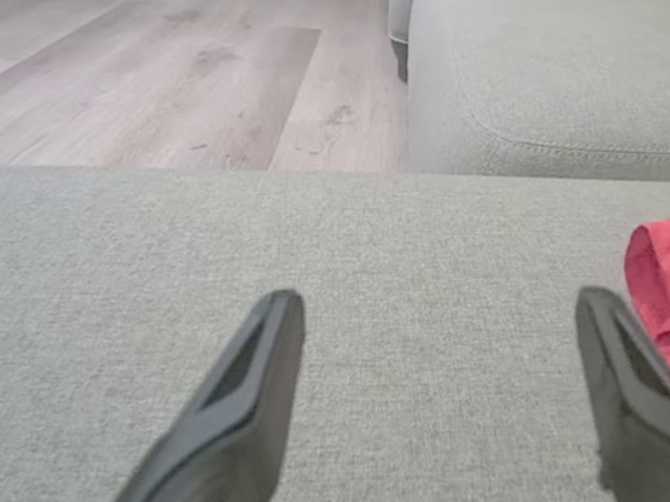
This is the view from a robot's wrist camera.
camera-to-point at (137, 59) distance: 192.0 centimetres
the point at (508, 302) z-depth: 27.3 centimetres
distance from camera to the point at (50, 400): 23.9 centimetres
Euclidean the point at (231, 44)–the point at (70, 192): 178.6 centimetres
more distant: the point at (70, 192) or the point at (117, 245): the point at (70, 192)
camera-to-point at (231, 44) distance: 208.2 centimetres
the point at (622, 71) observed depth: 65.5 centimetres
